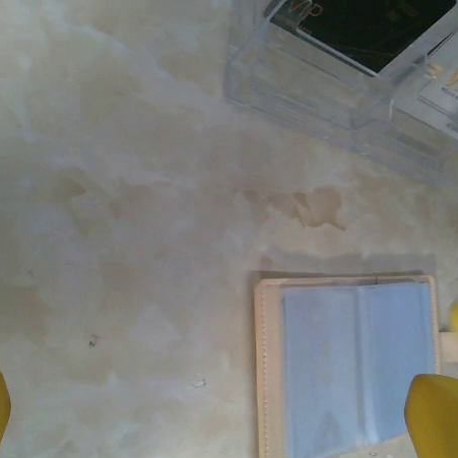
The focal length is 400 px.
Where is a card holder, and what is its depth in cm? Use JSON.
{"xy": [346, 377], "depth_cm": 23.8}
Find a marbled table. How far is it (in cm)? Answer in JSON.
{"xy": [88, 203], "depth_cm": 17.6}
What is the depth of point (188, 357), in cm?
19.3
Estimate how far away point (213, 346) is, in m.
0.200
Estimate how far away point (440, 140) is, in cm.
32.0
